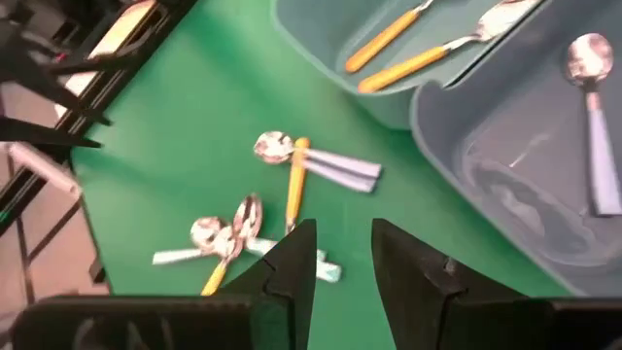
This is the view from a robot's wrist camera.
Which way, and how far, should the hand shift sideways to be centered on the spoon at (590, 52)? A rough figure will do.
Answer: Right by 0.22 m
Which way, and how far, should the hand shift sideways to be centered on the light blue handle at (605, 184)? A rough figure will do.
Answer: Right by 0.21 m
Which way, and how far, should the hand shift sideways to be centered on the orange handle at (367, 52)? A rough figure will do.
Answer: Right by 0.05 m
In the direction the gripper is pointing, how far off is the orange handle at (367, 52)? A rough figure will do.
Answer: 0.30 m
For the tool to point directly at the orange handle at (367, 52), does it move up or down in the camera picture?
Answer: Up
Would a 0.2 m advance of the TCP along its approach vector fall short of the light blue handle at (605, 184)?
Answer: No
How far in the gripper's pointing direction does the spoon at (590, 52) lie beyond the fingertips? A rough figure will do.
Answer: 0.19 m
